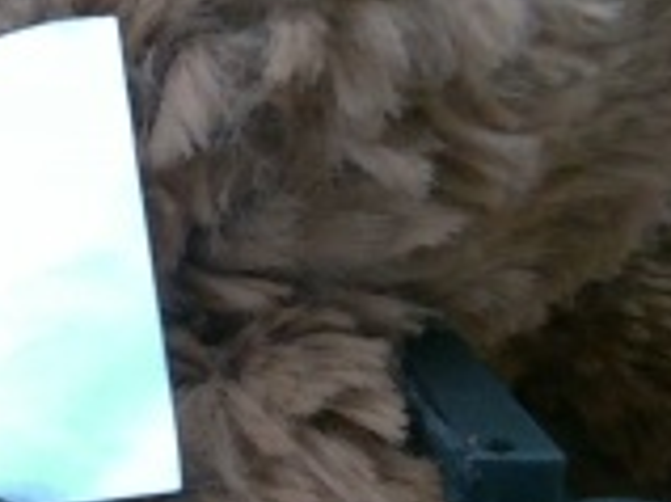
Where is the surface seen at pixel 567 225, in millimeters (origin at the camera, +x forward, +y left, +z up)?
(97, -22, 2)

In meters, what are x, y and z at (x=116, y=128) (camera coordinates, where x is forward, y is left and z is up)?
(0.075, 0.018, 0.010)

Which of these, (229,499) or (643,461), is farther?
(643,461)

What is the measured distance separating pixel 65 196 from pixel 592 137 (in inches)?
1.96

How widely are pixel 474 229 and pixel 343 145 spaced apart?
17 millimetres

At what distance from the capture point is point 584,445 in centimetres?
13.9

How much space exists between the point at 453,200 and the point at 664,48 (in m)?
0.02

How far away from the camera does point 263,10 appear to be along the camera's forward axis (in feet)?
0.26

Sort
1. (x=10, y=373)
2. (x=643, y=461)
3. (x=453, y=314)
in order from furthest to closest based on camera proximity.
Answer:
(x=643, y=461)
(x=453, y=314)
(x=10, y=373)

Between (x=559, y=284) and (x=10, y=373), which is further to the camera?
(x=559, y=284)

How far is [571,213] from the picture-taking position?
9.6cm

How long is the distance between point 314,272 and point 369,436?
0.02 m

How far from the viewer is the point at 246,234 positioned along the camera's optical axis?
81mm

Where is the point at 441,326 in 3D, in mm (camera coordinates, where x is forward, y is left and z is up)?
(94, -10, -8)

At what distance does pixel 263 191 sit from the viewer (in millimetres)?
81

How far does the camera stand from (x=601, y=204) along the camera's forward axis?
97 millimetres

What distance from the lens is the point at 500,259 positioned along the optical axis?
9.4 centimetres

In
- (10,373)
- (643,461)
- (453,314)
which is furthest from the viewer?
(643,461)

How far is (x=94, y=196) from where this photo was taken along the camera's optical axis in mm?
74

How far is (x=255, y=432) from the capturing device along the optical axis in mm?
77

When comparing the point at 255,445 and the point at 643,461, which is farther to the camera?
the point at 643,461
